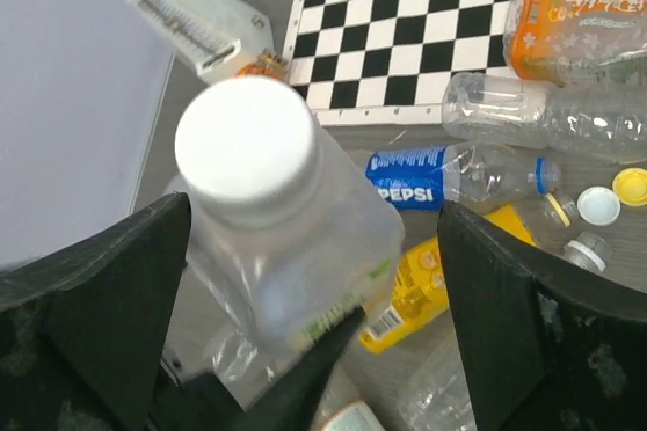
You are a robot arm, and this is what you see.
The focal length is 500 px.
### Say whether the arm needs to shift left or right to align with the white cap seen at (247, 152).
Left.

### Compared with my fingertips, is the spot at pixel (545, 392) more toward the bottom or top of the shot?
Bottom.

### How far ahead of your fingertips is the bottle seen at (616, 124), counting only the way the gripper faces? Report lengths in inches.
Approx. 6.9 in.

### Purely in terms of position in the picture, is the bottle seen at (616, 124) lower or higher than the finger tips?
Higher.

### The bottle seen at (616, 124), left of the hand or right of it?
Right.

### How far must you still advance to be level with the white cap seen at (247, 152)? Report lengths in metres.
Approx. 0.005 m.

